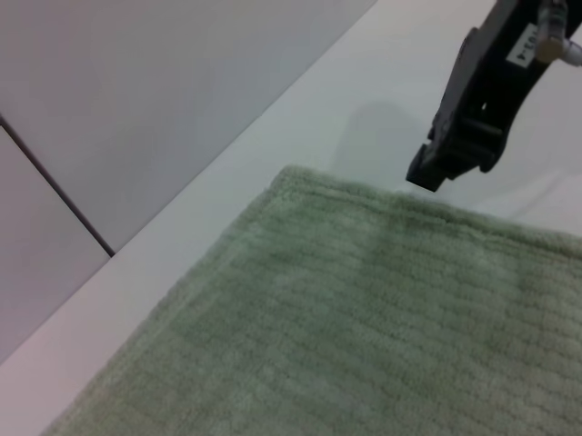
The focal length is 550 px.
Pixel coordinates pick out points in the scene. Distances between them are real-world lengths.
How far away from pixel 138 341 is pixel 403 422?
158 millimetres

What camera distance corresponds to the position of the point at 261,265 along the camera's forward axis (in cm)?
33.3

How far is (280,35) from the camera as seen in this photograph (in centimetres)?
43.8

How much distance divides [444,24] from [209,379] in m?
0.342

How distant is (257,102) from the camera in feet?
1.468

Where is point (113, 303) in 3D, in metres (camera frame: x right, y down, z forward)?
(-0.109, 0.053, 0.355)

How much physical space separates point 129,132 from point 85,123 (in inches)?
1.25

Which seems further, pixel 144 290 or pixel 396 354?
pixel 144 290

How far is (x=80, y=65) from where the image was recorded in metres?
0.327

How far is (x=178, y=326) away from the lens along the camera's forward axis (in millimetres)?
320

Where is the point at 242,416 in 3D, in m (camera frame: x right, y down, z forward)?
(-0.021, 0.095, 0.270)

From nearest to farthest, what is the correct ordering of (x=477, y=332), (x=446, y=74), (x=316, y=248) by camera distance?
(x=477, y=332) < (x=316, y=248) < (x=446, y=74)

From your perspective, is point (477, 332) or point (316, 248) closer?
point (477, 332)

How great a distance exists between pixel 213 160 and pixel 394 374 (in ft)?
0.776

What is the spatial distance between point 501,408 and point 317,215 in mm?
156

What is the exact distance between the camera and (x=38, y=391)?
324 millimetres

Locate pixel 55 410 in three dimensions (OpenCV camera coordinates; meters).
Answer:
(-0.127, 0.106, 0.311)

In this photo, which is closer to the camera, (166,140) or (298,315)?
(298,315)

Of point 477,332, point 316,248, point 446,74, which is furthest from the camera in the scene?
point 446,74

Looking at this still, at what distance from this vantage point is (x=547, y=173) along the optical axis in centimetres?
31.8

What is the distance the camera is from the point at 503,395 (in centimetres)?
24.1

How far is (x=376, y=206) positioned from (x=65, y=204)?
0.646ft

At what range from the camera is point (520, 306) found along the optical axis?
267mm
